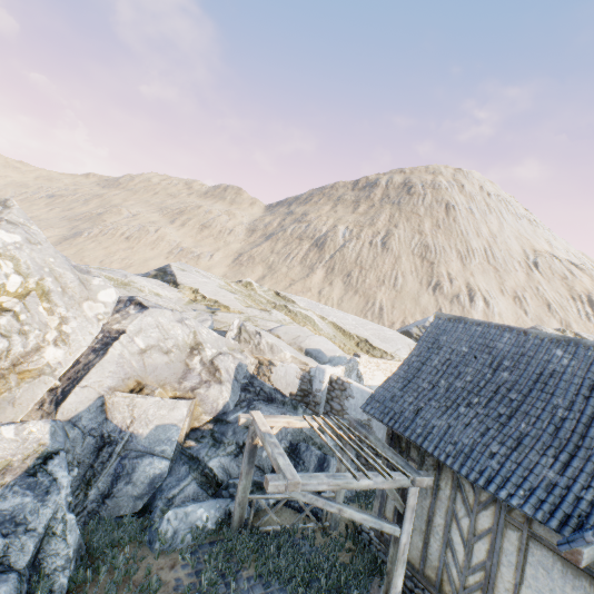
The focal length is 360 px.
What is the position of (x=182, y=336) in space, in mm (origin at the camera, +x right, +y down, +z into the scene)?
(-4487, 1535, 14359)

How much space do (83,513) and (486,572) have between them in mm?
9372

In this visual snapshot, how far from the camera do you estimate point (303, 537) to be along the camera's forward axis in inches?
383

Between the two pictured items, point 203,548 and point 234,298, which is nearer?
point 203,548

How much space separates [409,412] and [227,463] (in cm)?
572

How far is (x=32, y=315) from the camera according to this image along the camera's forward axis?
10549 millimetres

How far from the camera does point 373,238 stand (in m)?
74.5

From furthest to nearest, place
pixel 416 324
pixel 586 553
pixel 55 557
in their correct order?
pixel 416 324
pixel 55 557
pixel 586 553

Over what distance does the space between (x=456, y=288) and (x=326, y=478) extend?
2402 inches

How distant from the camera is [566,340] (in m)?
8.06

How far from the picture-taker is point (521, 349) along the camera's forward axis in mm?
8594

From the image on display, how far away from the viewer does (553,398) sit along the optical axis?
7.38 metres

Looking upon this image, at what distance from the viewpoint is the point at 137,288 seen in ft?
69.0

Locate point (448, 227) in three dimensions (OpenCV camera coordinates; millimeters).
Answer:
(33148, -15196, 75683)

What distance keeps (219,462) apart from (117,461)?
278 centimetres

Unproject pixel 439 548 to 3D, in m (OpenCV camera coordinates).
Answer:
(3.16, 5.52, 8.05)

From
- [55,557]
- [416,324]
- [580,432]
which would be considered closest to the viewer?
[580,432]

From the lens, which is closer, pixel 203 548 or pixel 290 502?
pixel 203 548

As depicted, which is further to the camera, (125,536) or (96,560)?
(125,536)

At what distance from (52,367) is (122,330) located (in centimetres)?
249

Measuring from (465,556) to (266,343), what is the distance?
37.0 feet

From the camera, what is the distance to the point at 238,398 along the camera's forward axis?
13790 millimetres

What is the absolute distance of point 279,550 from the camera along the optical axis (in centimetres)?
915
